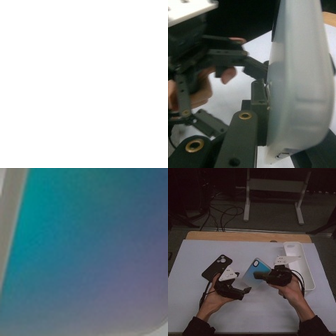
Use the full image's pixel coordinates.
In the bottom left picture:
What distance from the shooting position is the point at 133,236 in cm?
10.9

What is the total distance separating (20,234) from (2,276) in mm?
13

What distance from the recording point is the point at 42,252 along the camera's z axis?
9.7cm

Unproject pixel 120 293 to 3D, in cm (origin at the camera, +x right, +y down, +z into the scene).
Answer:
(1.1, 1.4, 12.1)

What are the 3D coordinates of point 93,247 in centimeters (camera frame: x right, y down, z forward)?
(0.2, -0.1, 10.5)

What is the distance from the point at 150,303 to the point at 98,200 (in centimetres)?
5.0

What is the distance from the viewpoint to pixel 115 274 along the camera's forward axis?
0.115 metres

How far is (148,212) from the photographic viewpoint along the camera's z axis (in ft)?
0.349

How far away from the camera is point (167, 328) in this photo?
0.851ft

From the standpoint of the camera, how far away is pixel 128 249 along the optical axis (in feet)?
0.365

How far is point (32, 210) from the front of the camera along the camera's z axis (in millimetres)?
89

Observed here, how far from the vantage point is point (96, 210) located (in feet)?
0.322

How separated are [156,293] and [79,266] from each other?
0.037m

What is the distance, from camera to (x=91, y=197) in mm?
95

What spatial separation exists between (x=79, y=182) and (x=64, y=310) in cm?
4.1

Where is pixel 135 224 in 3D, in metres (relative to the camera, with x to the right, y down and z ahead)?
(0.014, -0.008, 0.107)

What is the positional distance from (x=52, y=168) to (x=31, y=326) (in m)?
0.048
